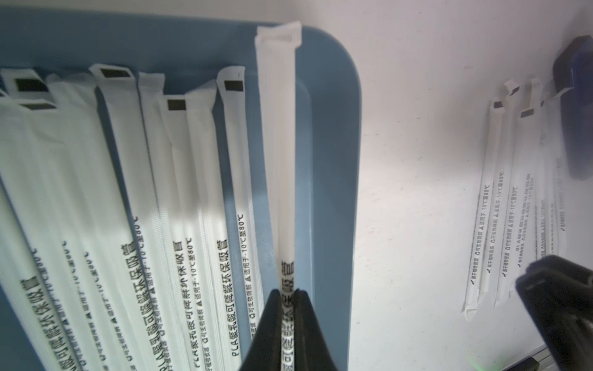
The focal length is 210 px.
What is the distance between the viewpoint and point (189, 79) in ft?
0.345

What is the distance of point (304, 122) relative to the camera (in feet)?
0.422

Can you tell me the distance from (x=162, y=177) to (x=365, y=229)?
0.482 feet

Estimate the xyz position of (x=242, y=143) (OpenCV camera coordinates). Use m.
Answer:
(-0.029, -0.021, 0.121)

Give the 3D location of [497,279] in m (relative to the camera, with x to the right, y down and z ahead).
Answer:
(0.244, 0.107, 0.248)

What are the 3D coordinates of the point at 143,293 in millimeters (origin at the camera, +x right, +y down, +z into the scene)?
(-91, 63, 126)

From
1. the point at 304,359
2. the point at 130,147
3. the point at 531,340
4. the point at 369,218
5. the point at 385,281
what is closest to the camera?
the point at 304,359

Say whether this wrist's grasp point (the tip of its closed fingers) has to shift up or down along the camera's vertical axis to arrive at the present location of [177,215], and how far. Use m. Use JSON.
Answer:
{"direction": "up", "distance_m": 0.033}

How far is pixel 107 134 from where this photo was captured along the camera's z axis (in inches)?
4.01

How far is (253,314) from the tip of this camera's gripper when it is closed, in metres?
0.076

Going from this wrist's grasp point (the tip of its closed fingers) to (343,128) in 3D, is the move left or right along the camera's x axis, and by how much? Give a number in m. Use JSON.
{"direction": "right", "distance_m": 0.026}

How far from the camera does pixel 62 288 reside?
0.113 meters

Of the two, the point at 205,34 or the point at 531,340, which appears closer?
the point at 205,34

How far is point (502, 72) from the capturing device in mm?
170

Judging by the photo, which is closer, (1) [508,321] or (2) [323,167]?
(2) [323,167]

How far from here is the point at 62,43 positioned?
0.076 meters

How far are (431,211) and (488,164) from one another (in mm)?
70

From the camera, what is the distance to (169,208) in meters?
0.118

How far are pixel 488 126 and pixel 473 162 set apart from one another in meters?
0.031

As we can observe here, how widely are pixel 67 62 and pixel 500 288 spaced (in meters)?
0.424

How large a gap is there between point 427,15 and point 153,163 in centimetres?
19.1

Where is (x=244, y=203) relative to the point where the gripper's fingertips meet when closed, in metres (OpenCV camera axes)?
(-0.031, -0.038, 0.035)

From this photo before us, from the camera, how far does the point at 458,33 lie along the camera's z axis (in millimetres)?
149

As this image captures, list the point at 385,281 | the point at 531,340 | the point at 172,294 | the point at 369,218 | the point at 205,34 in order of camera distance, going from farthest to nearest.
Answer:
the point at 531,340 → the point at 385,281 → the point at 369,218 → the point at 172,294 → the point at 205,34

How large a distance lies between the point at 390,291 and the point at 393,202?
0.088 meters

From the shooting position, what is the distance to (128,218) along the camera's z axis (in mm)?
116

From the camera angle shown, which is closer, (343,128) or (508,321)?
(343,128)
